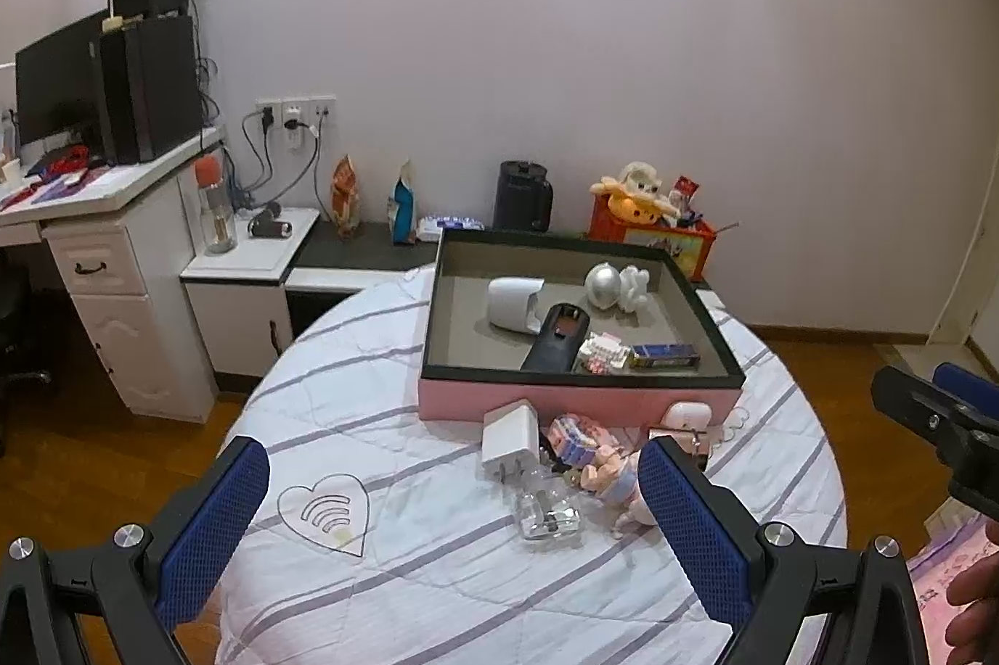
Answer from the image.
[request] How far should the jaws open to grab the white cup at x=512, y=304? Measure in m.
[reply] 0.046
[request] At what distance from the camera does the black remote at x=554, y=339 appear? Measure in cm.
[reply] 41.7
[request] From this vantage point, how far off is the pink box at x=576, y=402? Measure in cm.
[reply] 33.6
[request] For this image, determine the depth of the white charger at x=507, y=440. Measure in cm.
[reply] 30.9
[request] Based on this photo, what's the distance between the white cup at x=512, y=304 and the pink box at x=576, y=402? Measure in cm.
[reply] 12.4
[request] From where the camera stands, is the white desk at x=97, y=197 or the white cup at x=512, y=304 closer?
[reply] white cup
